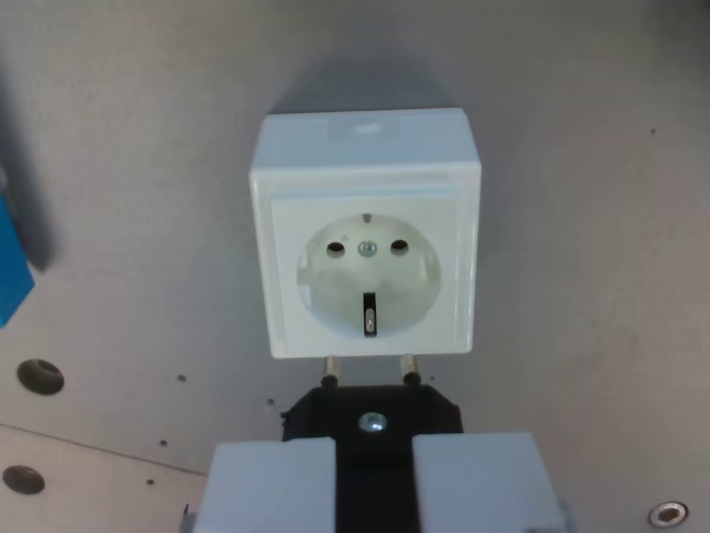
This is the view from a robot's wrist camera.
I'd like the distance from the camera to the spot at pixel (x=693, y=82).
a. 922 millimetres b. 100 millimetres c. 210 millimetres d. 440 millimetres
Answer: c. 210 millimetres
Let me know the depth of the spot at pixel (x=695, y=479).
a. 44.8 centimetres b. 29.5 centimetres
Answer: b. 29.5 centimetres
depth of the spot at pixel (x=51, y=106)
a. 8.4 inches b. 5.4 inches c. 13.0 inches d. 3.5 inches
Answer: a. 8.4 inches
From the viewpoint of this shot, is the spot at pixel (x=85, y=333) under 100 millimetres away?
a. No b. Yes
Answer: a. No
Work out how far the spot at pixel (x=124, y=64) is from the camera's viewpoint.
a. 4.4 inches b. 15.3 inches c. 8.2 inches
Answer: c. 8.2 inches
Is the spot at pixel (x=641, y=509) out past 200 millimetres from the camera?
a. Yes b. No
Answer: a. Yes
